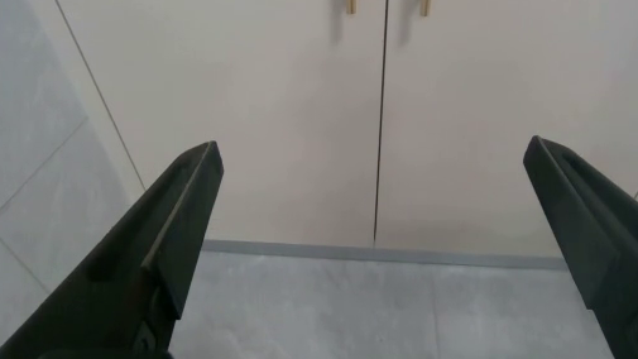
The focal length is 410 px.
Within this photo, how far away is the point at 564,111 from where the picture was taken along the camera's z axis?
1.720ft

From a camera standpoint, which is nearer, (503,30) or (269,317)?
(503,30)

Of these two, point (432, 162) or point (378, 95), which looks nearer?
point (378, 95)

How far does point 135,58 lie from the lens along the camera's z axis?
557mm

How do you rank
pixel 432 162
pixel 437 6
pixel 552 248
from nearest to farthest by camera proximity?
pixel 437 6 → pixel 432 162 → pixel 552 248

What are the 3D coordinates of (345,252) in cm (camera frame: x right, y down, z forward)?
(5.4, 15.0, 84.2)

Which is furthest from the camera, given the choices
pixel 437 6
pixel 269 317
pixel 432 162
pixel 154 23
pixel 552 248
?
pixel 269 317

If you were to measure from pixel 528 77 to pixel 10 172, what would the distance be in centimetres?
65.7

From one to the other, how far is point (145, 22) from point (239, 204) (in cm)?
33.1

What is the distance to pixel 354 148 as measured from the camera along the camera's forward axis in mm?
614

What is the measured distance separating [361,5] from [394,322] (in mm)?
575

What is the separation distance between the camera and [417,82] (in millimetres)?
525

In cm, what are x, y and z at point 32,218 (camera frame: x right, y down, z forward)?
(-37.7, 5.1, 55.1)

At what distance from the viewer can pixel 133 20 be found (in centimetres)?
51.9

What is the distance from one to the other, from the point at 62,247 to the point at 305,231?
1.238 feet

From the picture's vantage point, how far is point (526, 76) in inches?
19.60

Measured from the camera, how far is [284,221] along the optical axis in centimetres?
74.8

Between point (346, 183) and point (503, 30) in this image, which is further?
point (346, 183)

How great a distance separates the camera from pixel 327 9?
476mm

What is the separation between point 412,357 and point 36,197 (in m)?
0.65

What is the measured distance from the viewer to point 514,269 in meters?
0.82

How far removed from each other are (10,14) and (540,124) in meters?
0.69

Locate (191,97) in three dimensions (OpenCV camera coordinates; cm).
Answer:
(-18.2, -11.6, 58.8)
